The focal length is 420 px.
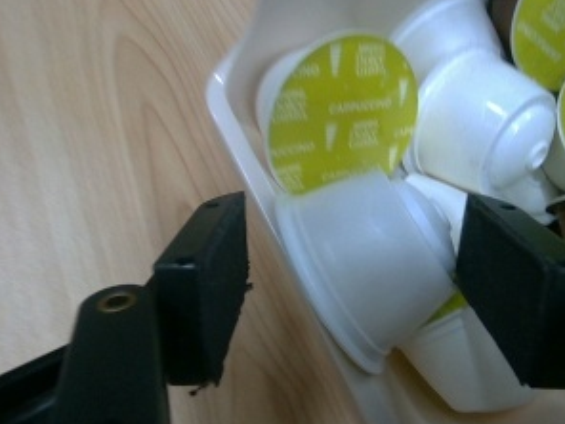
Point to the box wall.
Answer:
[237, 100]

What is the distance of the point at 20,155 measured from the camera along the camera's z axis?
0.538ft

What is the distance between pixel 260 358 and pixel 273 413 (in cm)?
1.9

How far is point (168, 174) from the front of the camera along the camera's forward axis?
0.565 ft

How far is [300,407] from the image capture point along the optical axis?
148mm

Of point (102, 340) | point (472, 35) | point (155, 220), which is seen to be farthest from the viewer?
point (155, 220)

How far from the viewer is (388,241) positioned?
83 mm

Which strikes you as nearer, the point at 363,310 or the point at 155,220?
the point at 363,310

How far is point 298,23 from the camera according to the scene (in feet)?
0.436

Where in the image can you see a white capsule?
[367, 264]

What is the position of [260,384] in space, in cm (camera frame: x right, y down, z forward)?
(-0.7, 6.1, 14.8)

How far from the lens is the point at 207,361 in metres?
0.074

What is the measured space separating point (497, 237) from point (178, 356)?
6.4 cm

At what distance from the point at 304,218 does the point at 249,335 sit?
0.072 m

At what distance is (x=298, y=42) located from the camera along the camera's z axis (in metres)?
0.138

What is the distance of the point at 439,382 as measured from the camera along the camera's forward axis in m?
0.118

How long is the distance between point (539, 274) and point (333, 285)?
4.3 centimetres

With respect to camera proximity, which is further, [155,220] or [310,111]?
[155,220]

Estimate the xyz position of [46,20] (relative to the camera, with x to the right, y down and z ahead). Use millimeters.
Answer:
(-104, -85, 188)
